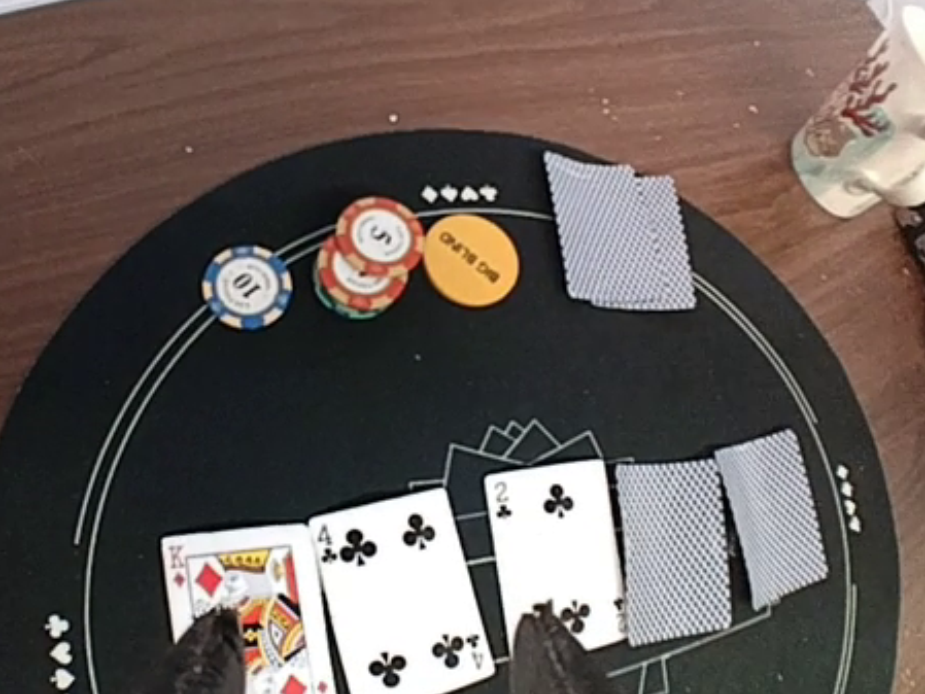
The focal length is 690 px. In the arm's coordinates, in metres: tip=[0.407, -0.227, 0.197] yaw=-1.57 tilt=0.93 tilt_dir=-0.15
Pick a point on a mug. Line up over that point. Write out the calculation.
Mug: at (891, 130)
Where the gripper would land: (292, 628)
Gap right in the image ≈ 0.337 m
Gap up in the image ≈ 0.248 m
Image right, in the arm's axes = (cos(yaw), sin(yaw)) = (cos(-1.57), sin(-1.57)) = (0.001, -1.000)
Image up, in the arm's axes = (-sin(yaw), cos(yaw)) = (1.000, 0.001)
Move = gap right · image right + gap up · image up = 0.337 · (0.001, -1.000) + 0.248 · (1.000, 0.001) = (0.248, -0.337) m
Target = tip + move = (0.407, -0.227) + (0.248, -0.337) = (0.655, -0.564) m
Length of the move = √(0.248² + (-0.337)²) = 0.418 m
Lined up to begin with (within 0.02 m)? 0.418 ≥ 0.02, so no
